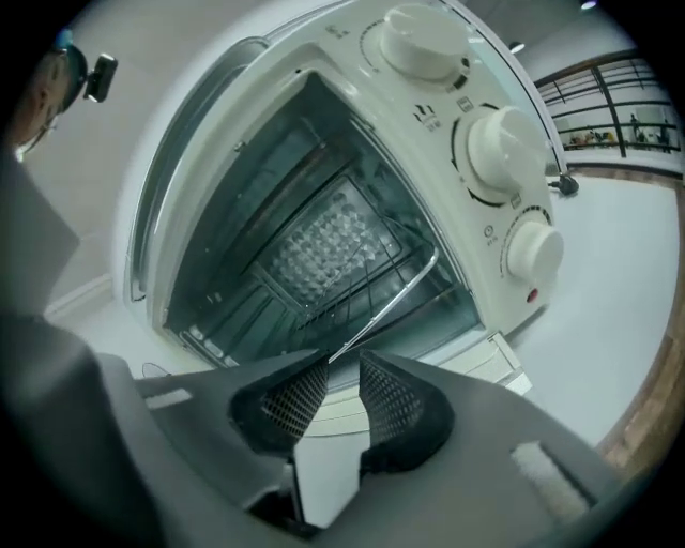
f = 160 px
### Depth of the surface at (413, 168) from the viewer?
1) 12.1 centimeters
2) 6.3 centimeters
2

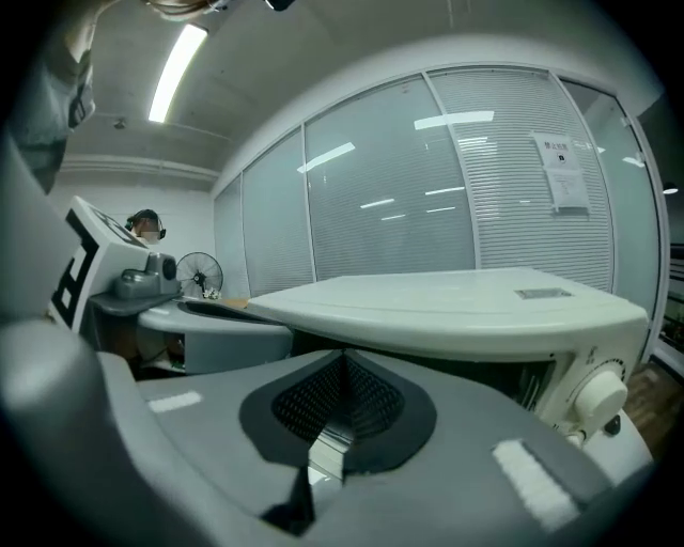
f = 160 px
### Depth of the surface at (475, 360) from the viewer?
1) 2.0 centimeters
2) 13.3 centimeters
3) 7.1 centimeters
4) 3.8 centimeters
3

